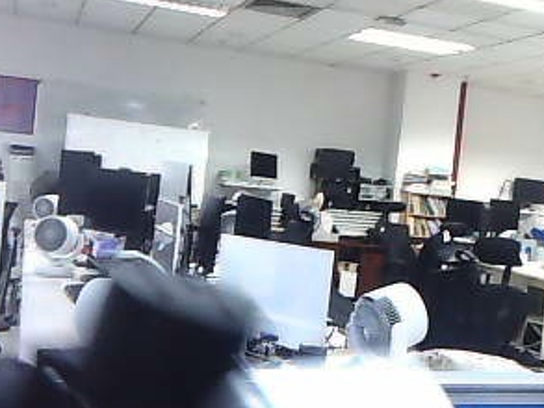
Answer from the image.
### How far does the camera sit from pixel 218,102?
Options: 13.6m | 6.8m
6.8m

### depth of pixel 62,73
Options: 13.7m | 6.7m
6.7m

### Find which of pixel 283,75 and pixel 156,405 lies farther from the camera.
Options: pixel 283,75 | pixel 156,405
pixel 283,75

